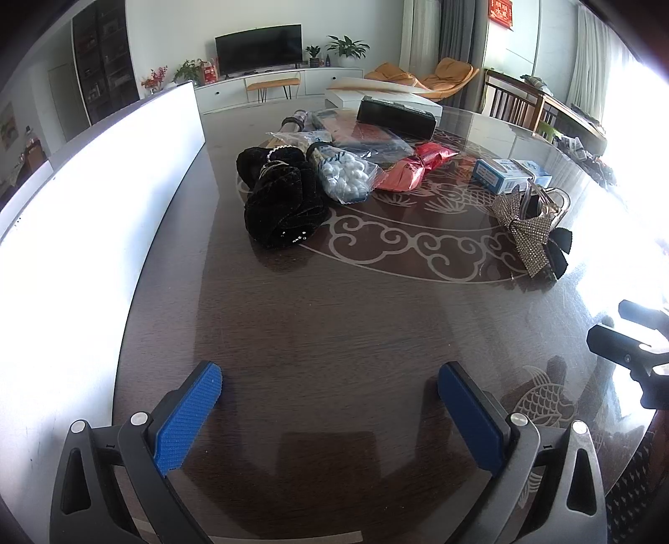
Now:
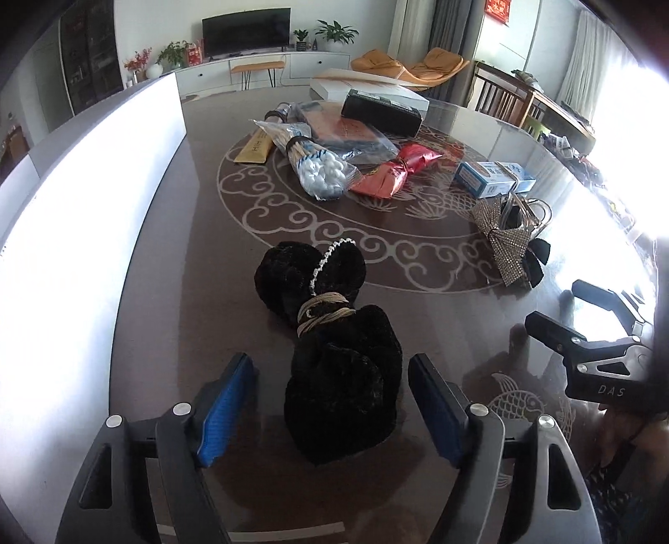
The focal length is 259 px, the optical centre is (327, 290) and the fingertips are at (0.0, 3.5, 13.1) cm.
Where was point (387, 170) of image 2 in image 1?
[404, 165]
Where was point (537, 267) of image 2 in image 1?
[561, 257]
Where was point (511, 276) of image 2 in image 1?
[535, 266]
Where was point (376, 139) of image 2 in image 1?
[392, 141]
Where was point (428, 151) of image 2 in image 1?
[444, 149]
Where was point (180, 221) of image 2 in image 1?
[199, 217]
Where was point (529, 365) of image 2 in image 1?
[560, 357]
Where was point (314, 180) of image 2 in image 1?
[336, 184]
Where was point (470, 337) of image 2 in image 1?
[498, 327]
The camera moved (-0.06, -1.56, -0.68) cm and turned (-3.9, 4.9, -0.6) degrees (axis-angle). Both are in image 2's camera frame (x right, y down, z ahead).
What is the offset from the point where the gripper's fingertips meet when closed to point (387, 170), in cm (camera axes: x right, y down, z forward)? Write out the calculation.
In image 1: (404, 165)
Lens distortion: too large to triangulate
Estimated depth: about 18.7 cm
Right of the camera: about 4.8 cm
Down from the camera: about -9.6 cm
Offset = (right, down, depth) - fingertips = (4.8, -9.6, 18.7) - (0.0, 3.5, 13.1) = (4.8, -13.1, 5.6) cm
Is that point where the fingertips would close? no
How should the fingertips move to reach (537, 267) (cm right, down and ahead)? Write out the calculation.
In image 1: (561, 257)
Lens distortion: too large to triangulate
Estimated depth: about 15.7 cm
Right of the camera: about 17.0 cm
Down from the camera: about -1.9 cm
Offset = (right, down, depth) - fingertips = (17.0, -1.9, 15.7) - (0.0, 3.5, 13.1) = (17.0, -5.4, 2.6) cm
Is that point where the fingertips would close? no
